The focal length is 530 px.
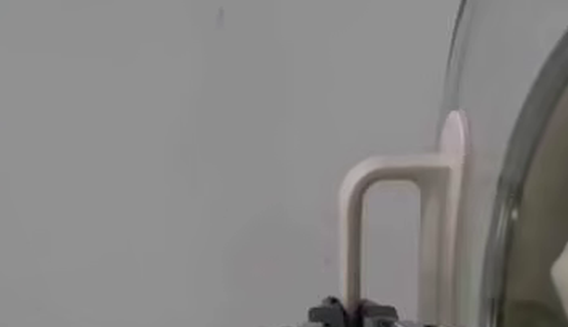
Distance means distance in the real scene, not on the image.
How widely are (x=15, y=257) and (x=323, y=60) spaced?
386 millimetres

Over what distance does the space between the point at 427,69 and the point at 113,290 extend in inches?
15.59

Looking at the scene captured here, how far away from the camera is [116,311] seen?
1.867 feet

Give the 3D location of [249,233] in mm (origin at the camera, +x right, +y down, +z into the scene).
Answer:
(-35, 72, 548)

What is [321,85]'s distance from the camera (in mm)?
527

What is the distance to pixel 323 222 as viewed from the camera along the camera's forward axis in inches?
21.15

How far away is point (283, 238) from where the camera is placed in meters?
0.544

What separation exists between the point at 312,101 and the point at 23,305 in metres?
0.379

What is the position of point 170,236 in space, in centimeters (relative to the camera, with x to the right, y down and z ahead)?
(-11.7, 7.6, 55.7)

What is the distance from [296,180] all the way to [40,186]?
26.7 centimetres

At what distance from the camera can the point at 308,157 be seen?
1.752 feet

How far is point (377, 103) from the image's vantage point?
1.696ft

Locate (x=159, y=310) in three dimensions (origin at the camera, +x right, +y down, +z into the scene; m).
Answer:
(-0.131, 0.156, 0.564)

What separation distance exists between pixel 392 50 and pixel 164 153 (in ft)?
0.819

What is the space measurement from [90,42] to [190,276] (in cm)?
25.8

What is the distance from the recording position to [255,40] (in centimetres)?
53.2

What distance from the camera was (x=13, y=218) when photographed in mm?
573

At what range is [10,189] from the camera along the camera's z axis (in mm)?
571
